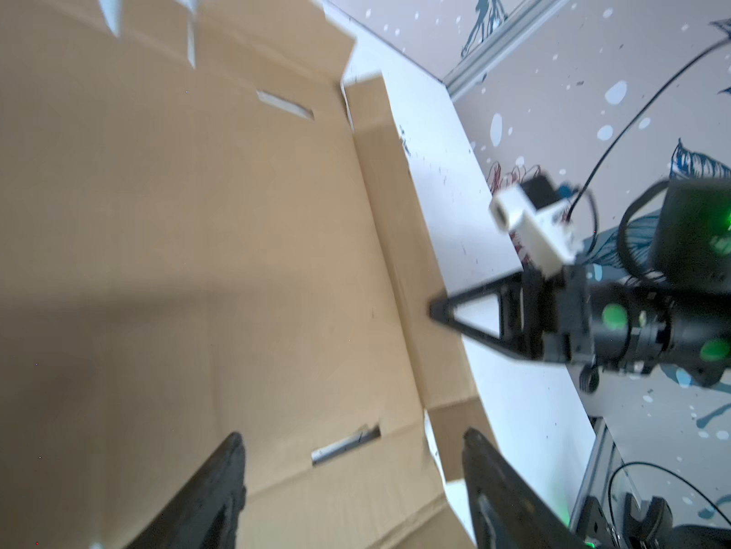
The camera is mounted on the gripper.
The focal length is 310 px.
depth from camera for the point at x=47, y=267
Give it in centimetres. Depth: 13cm.
From the viewpoint of this shot, is the point at x=205, y=212 under 40cm away? Yes or no? yes
Work out whether the point at x=288, y=109 or the point at x=501, y=145 is the more distant one. I think the point at x=501, y=145.
From the camera, how far is the point at x=469, y=104, in centimetres? 73cm from the camera.
depth of the point at x=384, y=507
Give it in centimetres. Roughly 21cm from the viewpoint.
